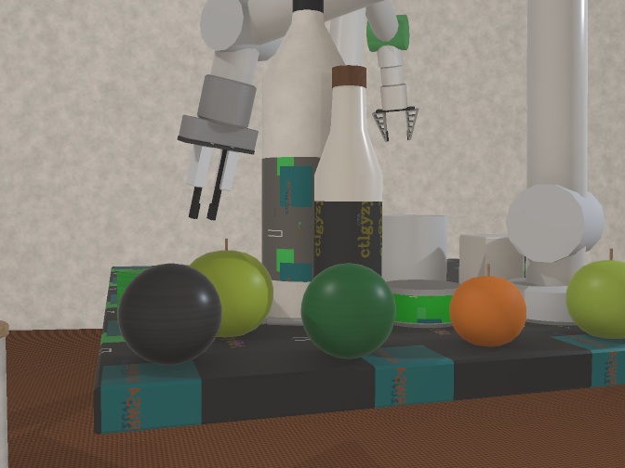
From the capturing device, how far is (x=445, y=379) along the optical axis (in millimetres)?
494

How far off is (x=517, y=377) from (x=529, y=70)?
1.030 ft

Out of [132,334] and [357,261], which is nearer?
[132,334]

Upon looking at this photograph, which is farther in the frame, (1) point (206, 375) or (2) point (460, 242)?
(2) point (460, 242)

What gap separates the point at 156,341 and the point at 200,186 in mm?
490

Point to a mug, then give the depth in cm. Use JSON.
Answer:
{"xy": [414, 247], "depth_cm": 83.7}

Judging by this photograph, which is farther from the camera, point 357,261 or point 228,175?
point 228,175

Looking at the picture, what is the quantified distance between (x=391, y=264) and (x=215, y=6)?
398 mm

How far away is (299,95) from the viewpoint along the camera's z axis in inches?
24.65

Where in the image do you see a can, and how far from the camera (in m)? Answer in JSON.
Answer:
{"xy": [422, 303], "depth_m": 0.616}

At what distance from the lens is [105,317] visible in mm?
683

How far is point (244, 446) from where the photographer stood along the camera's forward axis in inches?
79.63

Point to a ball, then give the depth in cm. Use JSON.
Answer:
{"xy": [348, 310], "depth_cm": 47.1}

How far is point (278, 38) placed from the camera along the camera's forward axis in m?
0.89

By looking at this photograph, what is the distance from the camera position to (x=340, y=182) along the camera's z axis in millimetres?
576

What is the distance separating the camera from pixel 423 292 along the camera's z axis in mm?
617

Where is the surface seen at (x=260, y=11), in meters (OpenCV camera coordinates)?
(-0.064, -0.276, 0.856)

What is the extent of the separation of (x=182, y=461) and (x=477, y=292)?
1576 mm

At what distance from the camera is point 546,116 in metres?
0.65

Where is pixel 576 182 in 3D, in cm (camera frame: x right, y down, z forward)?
(25.1, -4.9, 64.3)
